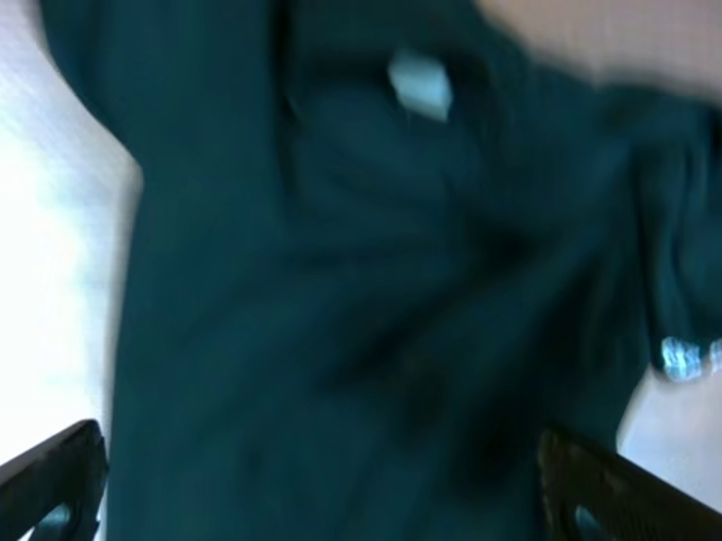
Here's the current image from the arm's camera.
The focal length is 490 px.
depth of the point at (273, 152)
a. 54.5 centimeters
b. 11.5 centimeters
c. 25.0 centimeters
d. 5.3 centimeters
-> c
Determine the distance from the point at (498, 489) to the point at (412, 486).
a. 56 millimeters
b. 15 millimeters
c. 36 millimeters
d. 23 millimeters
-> a
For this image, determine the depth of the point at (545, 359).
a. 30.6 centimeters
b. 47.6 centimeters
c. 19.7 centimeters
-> a
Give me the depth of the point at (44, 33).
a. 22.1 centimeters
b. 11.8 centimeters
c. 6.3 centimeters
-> a
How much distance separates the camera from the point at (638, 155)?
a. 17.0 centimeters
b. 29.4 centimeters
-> b
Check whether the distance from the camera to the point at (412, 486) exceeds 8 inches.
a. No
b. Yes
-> b
